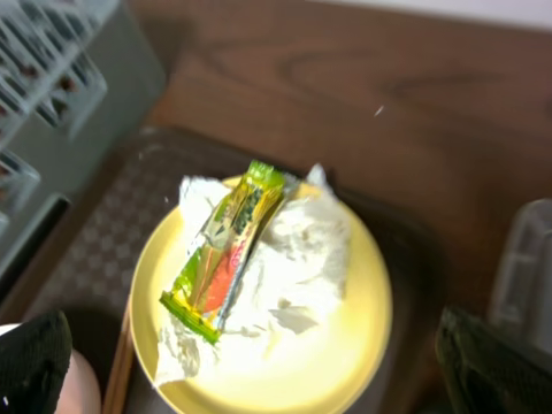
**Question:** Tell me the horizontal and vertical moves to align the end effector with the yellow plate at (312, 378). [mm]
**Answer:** Needs 45 millimetres right and 143 millimetres down to point at the yellow plate.

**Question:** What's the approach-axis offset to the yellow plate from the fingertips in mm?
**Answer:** I'd say 111 millimetres.

